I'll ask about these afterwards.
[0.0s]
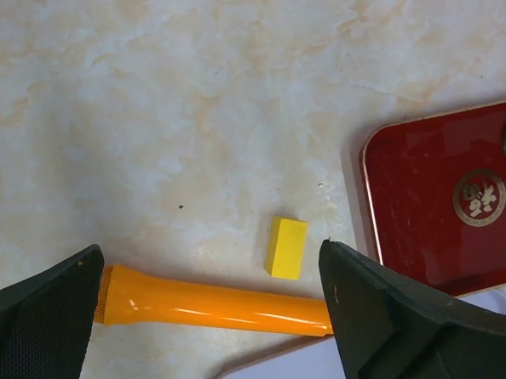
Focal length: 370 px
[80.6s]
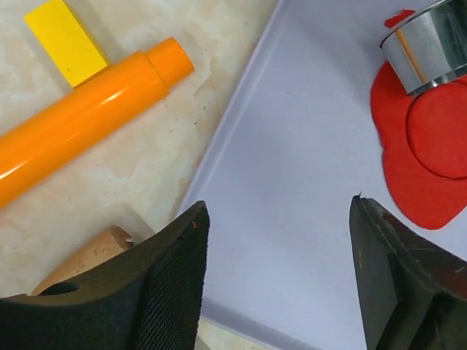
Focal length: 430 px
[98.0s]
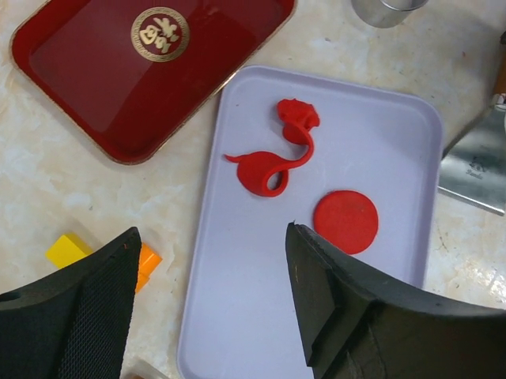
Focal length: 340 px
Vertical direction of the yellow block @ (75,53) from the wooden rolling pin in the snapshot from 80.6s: up
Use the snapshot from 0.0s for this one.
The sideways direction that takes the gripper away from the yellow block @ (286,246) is left.
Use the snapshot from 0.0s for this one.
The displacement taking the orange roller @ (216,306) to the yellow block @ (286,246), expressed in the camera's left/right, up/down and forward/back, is 0.059 m right, 0.047 m up and 0.011 m forward.
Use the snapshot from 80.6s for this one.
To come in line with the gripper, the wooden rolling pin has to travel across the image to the right.
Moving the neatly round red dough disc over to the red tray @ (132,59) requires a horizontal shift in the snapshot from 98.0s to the left.
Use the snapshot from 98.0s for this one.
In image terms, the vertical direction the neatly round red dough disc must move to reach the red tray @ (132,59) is up.
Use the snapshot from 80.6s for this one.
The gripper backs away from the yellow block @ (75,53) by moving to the right.
